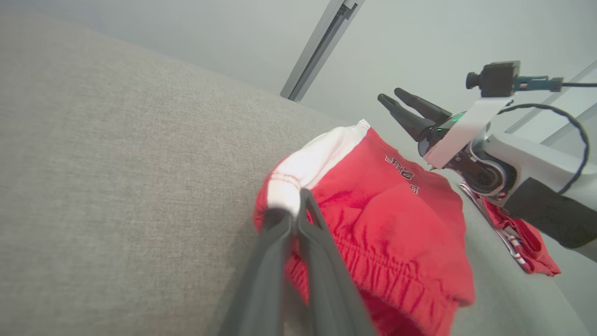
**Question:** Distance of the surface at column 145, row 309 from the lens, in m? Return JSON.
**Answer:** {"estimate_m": 0.08}

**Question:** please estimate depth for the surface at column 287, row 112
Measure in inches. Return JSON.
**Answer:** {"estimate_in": 11}

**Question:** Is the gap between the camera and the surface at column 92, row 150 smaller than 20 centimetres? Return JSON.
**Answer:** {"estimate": true}

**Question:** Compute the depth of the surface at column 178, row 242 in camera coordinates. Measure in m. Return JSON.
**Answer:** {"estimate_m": 0.11}

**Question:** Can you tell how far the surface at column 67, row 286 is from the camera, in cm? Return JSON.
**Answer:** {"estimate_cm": 8}

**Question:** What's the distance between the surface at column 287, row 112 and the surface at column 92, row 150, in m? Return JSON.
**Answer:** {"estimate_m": 0.19}

